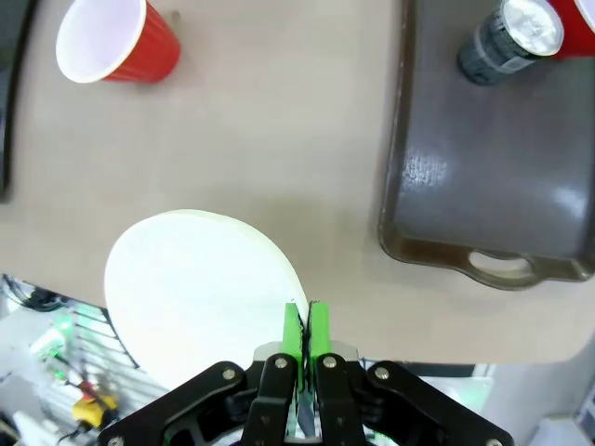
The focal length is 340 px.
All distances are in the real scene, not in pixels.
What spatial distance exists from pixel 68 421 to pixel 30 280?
54.3 cm

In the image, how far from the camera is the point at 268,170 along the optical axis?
326mm

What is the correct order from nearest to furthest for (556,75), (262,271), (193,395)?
(193,395) → (262,271) → (556,75)

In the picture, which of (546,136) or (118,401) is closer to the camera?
(546,136)

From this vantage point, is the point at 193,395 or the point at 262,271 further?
the point at 262,271

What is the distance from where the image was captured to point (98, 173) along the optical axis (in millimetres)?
344

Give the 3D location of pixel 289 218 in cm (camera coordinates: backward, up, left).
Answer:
(-33.5, 1.2, 1.2)

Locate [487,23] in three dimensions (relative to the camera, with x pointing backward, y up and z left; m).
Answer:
(-0.197, 0.159, -0.143)

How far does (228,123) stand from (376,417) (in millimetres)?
297

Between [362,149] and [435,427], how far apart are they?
273 mm

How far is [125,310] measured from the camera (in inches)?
6.26

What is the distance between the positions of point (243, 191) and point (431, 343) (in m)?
0.265

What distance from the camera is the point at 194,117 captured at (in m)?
0.321

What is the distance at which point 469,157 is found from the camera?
301mm

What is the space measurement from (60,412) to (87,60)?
880 mm

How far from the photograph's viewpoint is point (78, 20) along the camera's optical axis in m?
0.209

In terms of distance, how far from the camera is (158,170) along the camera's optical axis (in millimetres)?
336

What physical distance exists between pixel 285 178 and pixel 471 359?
0.987 feet

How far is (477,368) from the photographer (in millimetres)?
497

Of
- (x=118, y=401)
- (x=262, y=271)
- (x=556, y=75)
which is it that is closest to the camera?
(x=262, y=271)

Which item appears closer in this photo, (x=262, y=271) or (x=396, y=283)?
(x=262, y=271)

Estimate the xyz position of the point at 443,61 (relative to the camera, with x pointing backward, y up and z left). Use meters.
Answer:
(-0.282, 0.166, -0.139)

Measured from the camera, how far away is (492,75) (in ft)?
0.815
